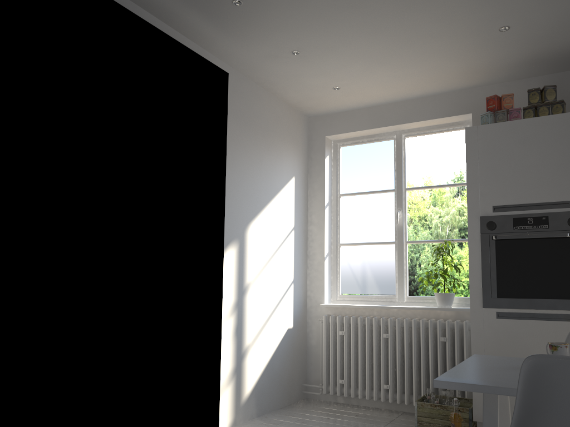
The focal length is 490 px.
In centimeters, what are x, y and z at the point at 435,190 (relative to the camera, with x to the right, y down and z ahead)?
(366, -103, 1200)

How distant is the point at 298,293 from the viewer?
14.2ft

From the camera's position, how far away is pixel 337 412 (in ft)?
12.7

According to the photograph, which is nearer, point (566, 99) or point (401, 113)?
point (566, 99)

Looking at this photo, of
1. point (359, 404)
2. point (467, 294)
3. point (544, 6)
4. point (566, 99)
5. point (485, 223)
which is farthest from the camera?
point (467, 294)

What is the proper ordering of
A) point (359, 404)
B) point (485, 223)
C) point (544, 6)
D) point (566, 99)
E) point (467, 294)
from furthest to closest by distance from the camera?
point (467, 294), point (359, 404), point (566, 99), point (485, 223), point (544, 6)

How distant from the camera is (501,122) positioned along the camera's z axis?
133 inches

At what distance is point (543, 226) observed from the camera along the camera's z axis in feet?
10.2

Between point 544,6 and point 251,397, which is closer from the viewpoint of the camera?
point 544,6

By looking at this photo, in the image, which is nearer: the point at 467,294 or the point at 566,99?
the point at 566,99

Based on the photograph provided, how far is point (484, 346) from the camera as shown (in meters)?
3.22

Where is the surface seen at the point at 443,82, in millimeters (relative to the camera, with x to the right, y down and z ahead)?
(1230, -1168, 3832)

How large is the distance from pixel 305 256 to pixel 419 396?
152cm

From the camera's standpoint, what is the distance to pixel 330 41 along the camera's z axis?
3227 millimetres

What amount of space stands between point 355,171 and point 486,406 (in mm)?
3028

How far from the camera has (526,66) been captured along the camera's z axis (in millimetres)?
3549

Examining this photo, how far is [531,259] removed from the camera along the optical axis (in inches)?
123

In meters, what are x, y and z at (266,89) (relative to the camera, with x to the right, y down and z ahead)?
(-0.15, -1.17, 4.01)

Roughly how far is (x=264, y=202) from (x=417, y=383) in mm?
1845

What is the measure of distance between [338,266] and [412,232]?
7.79m

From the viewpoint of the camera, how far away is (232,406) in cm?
344

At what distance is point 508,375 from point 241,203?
2.29 metres

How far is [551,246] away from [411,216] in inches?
353
